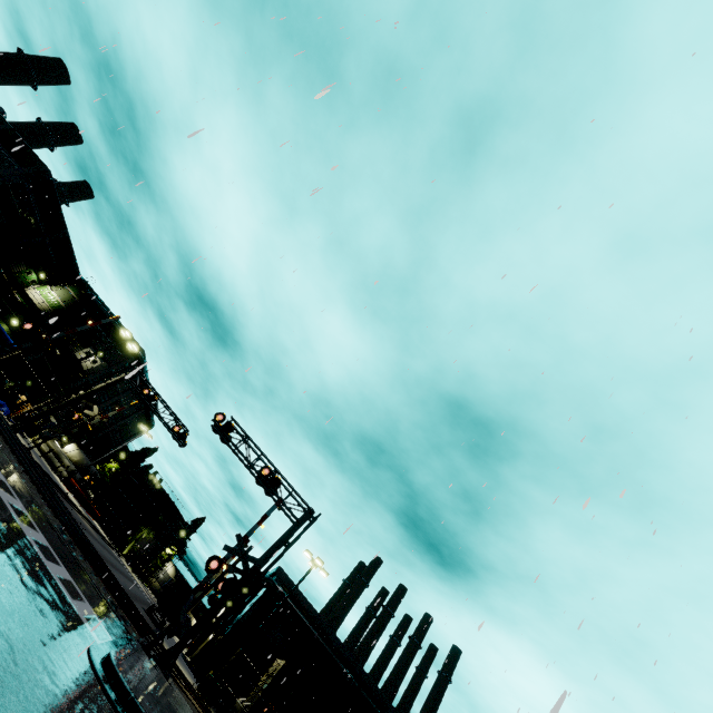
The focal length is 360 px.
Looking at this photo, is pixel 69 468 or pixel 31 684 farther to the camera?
pixel 69 468

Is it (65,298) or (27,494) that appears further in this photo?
(65,298)

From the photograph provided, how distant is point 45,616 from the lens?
7.08m

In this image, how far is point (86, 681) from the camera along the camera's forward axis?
22.3ft

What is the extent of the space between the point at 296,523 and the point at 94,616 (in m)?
9.74

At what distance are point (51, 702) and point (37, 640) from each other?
57.2 inches

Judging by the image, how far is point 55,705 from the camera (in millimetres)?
5020

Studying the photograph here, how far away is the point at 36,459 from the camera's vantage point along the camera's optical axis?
92.5 ft

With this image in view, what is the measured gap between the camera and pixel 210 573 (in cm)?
1563

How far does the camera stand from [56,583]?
9.66 meters

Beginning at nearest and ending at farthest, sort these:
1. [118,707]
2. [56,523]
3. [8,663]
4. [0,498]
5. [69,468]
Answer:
1. [8,663]
2. [118,707]
3. [0,498]
4. [56,523]
5. [69,468]

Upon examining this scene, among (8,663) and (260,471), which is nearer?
(8,663)

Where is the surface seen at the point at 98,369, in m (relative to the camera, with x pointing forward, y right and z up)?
(45.38, -32.83, -1.63)

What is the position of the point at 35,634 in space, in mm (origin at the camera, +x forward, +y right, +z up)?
(6035, -5441, -4706)

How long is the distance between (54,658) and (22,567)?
2.86 m

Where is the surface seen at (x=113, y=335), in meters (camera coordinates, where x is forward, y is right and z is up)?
(48.72, -33.27, 2.82)

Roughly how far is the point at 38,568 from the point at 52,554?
369 centimetres

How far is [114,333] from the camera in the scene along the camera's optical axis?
48969 mm

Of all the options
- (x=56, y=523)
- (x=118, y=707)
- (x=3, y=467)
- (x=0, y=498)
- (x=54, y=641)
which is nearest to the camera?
(x=54, y=641)

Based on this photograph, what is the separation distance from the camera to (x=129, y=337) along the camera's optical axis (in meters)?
30.9

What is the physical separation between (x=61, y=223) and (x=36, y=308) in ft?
36.6

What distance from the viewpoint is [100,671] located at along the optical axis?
773 centimetres

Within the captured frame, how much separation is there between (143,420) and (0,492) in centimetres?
5956
